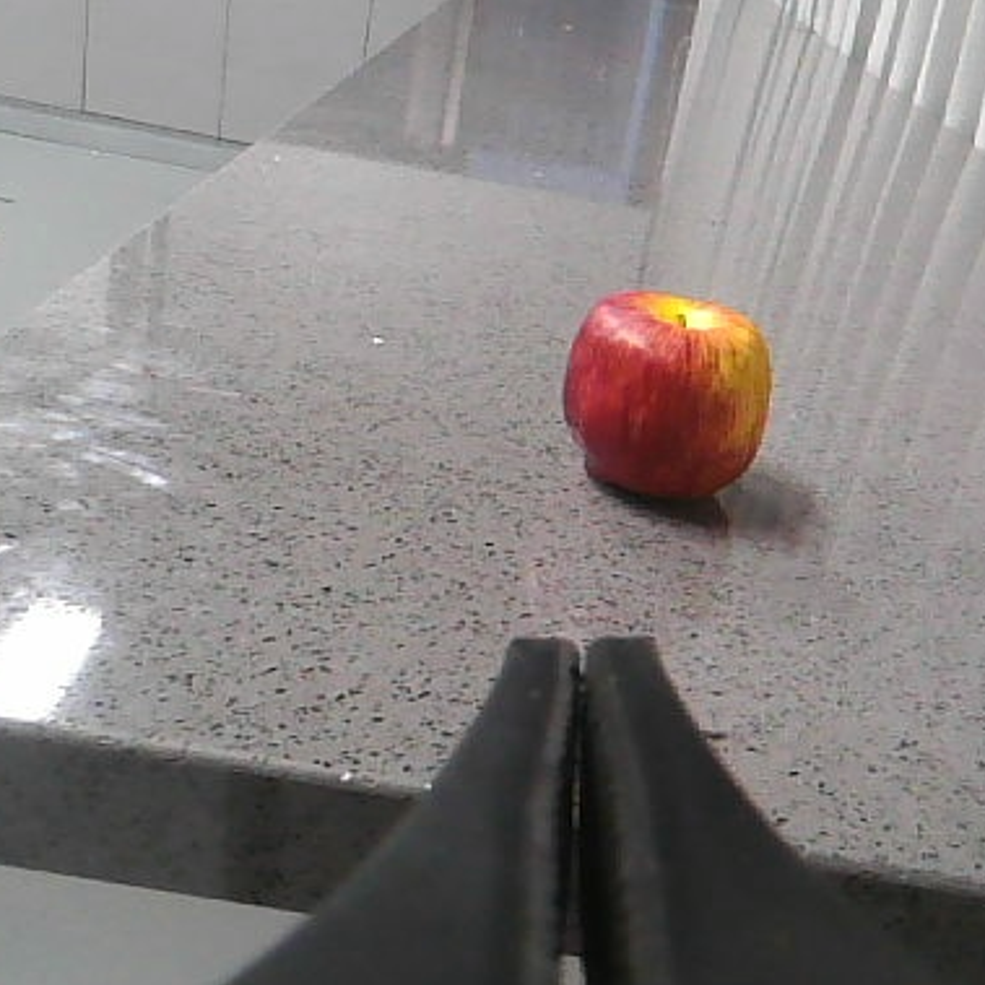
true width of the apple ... 7 cm
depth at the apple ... 42 cm
